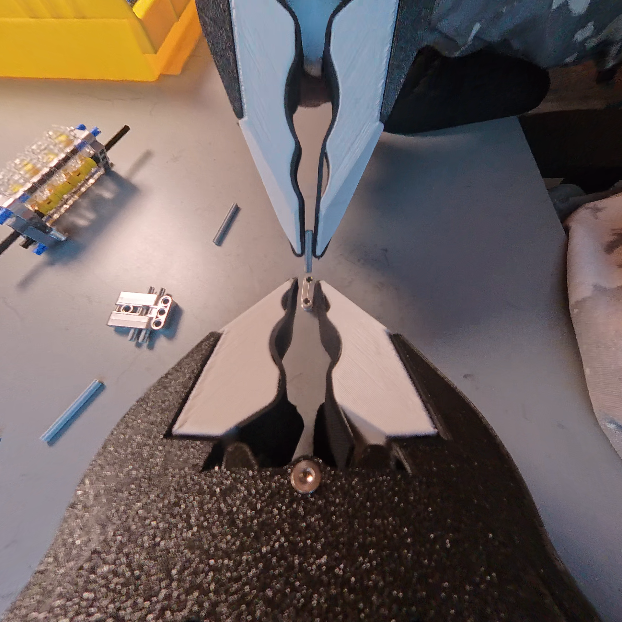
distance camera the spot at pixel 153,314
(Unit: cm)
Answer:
About 17.2cm.
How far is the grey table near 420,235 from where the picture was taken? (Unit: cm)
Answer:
About 19.8cm.
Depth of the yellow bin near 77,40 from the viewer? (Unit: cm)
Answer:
About 25.0cm.
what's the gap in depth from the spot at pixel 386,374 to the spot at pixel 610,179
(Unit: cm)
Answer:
About 20.3cm.
